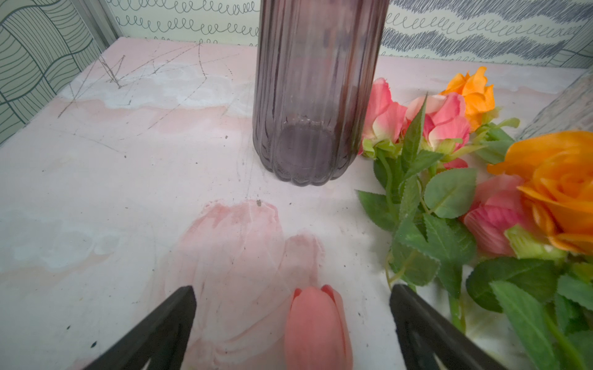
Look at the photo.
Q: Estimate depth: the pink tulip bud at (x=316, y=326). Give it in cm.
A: about 10.8 cm
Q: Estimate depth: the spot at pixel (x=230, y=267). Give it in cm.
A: about 15.1 cm
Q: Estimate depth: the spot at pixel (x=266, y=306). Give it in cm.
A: about 13.9 cm
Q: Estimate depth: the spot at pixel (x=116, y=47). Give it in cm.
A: about 31.6 cm
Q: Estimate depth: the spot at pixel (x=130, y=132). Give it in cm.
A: about 22.0 cm
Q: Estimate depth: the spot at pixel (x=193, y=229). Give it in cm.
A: about 16.5 cm
